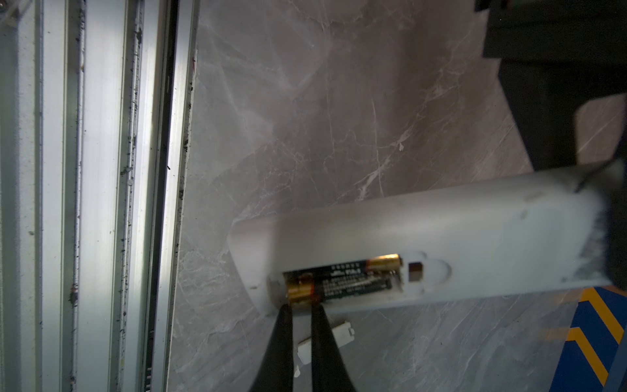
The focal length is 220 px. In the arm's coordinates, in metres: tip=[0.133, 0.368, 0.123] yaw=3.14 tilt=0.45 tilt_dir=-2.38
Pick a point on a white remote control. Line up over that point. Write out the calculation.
White remote control: pixel (423, 230)
Spot straight below the gripper: (263, 229)
Offset right in the image ≈ 0.034 m
Offset up in the image ≈ 0.040 m
Image right, in the arm's axes = (cos(yaw), sin(yaw)) = (cos(3.14), sin(3.14)) = (-1.000, 0.002)
Image up, in the arm's axes = (-sin(yaw), cos(yaw)) = (-0.002, -1.000)
Move = offset right × image right + offset up × image up = 0.034 × (-1.000, 0.002) + 0.040 × (-0.002, -1.000) = (-0.034, -0.040) m
Goal = tip + move = (0.133, 0.368) + (-0.034, -0.040) = (0.099, 0.328) m
Distance to move = √((-0.034)² + (-0.040)²) = 0.052 m
Lined up before the move (within 0.02 m)? 0.052 ≥ 0.02, so no
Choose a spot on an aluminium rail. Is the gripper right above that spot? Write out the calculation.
Aluminium rail: pixel (101, 170)
Spot straight below the gripper: (263, 229)
Offset right in the image ≈ -0.110 m
Offset up in the image ≈ 0.053 m
Image right, in the arm's axes = (cos(yaw), sin(yaw)) = (cos(3.14), sin(3.14)) = (-1.000, 0.002)
Image up, in the arm's axes = (-sin(yaw), cos(yaw)) = (-0.002, -1.000)
Move = offset right × image right + offset up × image up = -0.110 × (-1.000, 0.002) + 0.053 × (-0.002, -1.000) = (0.110, -0.053) m
Goal = tip + move = (0.133, 0.368) + (0.110, -0.053) = (0.243, 0.315) m
Distance to move = √(0.110² + (-0.053)²) = 0.122 m
Lined up (within 0.02 m)? 0.122 ≥ 0.02, so no
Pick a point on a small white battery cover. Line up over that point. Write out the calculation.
Small white battery cover: pixel (342, 334)
Spot straight below the gripper: (263, 229)
Offset right in the image ≈ 0.078 m
Offset up in the image ≈ -0.115 m
Image right, in the arm's axes = (cos(yaw), sin(yaw)) = (cos(3.14), sin(3.14)) = (-1.000, 0.002)
Image up, in the arm's axes = (-sin(yaw), cos(yaw)) = (-0.002, -1.000)
Move = offset right × image right + offset up × image up = 0.078 × (-1.000, 0.002) + (-0.115) × (-0.002, -1.000) = (-0.078, 0.115) m
Goal = tip + move = (0.133, 0.368) + (-0.078, 0.115) = (0.055, 0.483) m
Distance to move = √((-0.078)² + 0.115²) = 0.139 m
Lined up before the move (within 0.02 m)? 0.139 ≥ 0.02, so no
